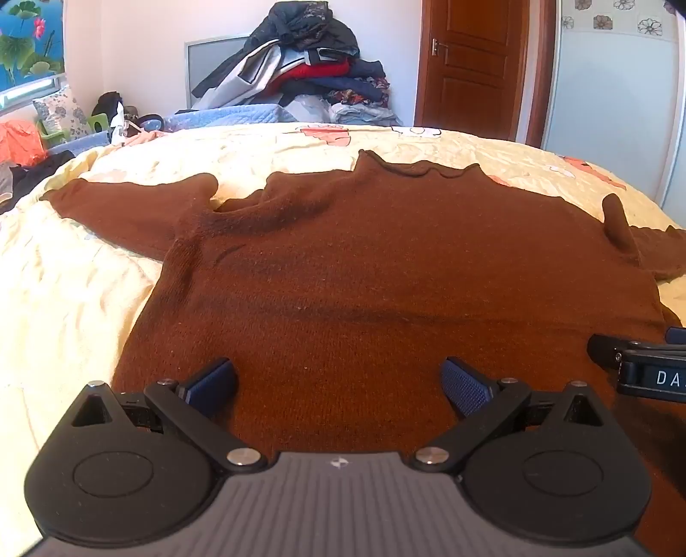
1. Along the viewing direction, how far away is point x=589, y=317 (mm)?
That's 169 mm.
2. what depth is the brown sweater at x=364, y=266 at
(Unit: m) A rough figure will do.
Roughly 0.21 m.
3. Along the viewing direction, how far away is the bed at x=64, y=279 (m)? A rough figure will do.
The camera is 0.19 m from the bed at x=64, y=279.
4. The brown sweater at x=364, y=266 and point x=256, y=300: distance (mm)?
approx 72 mm
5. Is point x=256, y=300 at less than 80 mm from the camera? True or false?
false
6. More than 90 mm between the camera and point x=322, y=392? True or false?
true
